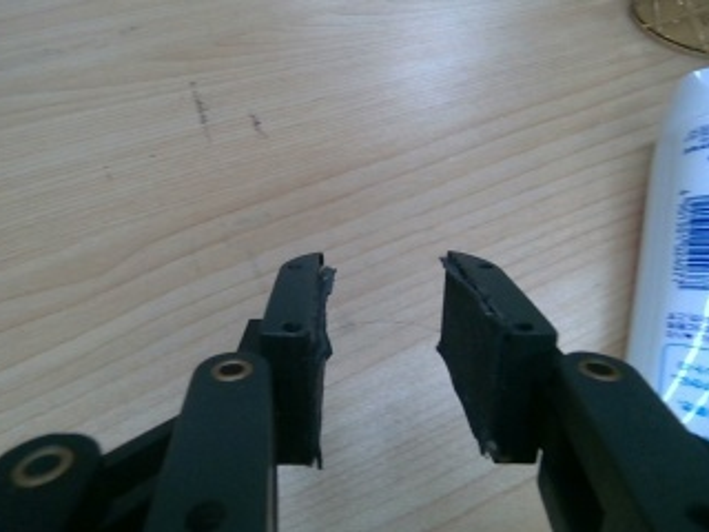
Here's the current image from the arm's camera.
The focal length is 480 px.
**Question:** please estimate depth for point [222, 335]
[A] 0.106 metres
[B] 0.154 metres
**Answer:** [B] 0.154 metres

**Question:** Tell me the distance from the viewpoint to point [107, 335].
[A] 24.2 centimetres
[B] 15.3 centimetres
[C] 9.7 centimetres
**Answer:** [B] 15.3 centimetres

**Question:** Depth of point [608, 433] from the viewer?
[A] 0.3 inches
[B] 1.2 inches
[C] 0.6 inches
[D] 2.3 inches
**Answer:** [D] 2.3 inches

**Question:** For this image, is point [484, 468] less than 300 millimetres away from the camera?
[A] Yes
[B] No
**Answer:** [A] Yes

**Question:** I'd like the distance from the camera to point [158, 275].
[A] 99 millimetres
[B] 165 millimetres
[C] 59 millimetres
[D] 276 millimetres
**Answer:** [B] 165 millimetres

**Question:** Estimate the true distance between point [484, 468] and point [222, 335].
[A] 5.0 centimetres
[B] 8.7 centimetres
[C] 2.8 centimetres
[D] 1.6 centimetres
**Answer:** [B] 8.7 centimetres

